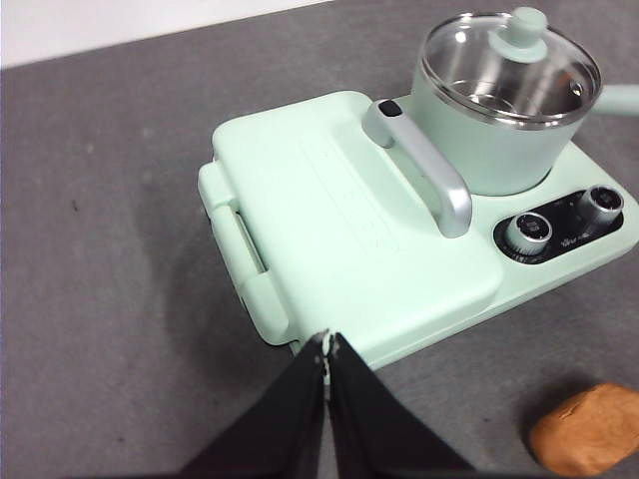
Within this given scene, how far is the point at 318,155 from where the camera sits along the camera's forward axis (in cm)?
40.3

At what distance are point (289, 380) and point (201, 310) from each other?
0.332 m

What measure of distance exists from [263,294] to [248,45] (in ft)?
1.495

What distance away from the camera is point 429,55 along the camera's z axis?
0.416 meters

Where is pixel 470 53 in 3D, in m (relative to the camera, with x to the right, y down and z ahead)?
(0.139, -0.181, 0.441)

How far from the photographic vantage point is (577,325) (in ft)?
1.353

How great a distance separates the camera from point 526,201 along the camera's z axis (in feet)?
1.383

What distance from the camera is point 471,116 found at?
36.6 centimetres

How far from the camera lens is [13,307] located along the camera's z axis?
0.398m

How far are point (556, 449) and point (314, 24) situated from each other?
0.627m

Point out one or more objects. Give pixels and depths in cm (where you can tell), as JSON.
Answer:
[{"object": "glass", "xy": [509, 68]}, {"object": "closed grill plate", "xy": [349, 214], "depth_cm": 36.5}]

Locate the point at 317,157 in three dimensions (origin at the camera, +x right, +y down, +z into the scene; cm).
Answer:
(-0.9, -7.4, 40.1)

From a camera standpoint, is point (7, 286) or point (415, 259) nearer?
point (415, 259)

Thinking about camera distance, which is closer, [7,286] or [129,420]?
[129,420]

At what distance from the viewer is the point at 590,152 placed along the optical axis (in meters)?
0.550

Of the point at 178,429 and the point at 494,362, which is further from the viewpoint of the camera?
the point at 494,362

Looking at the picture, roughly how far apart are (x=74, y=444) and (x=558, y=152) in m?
0.461

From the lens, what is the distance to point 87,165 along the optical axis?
0.501 m
